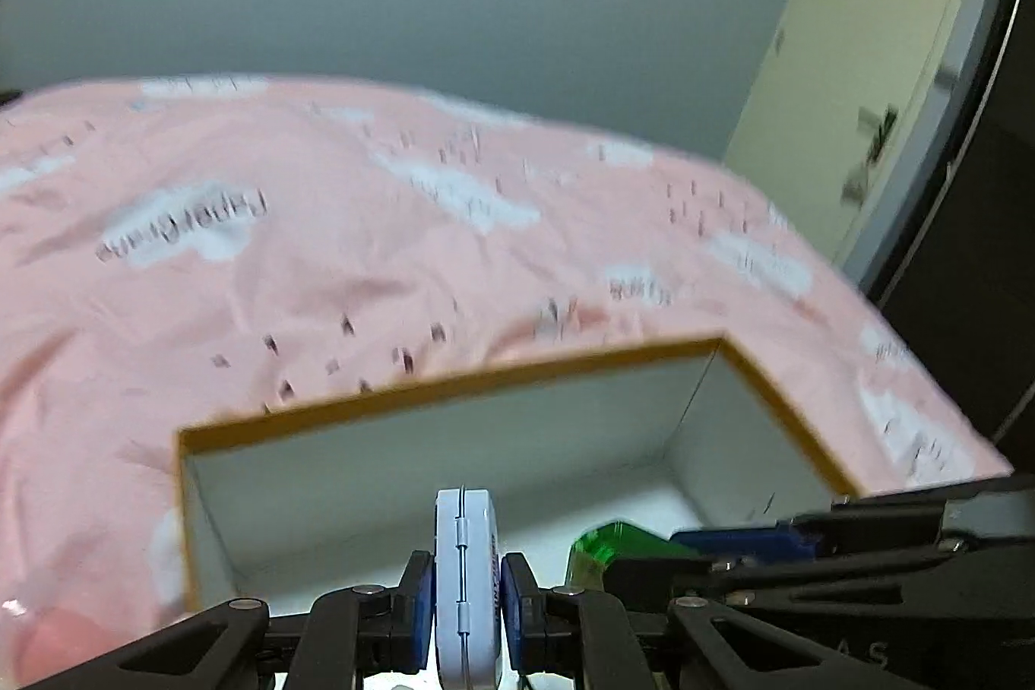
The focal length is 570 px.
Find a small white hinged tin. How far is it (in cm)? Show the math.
Position in the image: (463, 584)
Edge pixels: (435, 594), (499, 593)
Size in the image = √((499 − 435)² + (594 − 593)²) = 64 px
True size ≈ 1.4 cm
Depth = focal length × true size / size in the image = 570 × 1.4 / 64 = 12.5 cm
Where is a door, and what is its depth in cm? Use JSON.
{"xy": [875, 99], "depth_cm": 145.2}
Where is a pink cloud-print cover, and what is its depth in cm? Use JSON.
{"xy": [243, 267], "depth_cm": 44.1}
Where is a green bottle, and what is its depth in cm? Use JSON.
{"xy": [613, 543], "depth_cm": 18.1}
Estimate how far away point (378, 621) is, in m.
0.103
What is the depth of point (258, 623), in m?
0.088
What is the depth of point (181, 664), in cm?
7.5
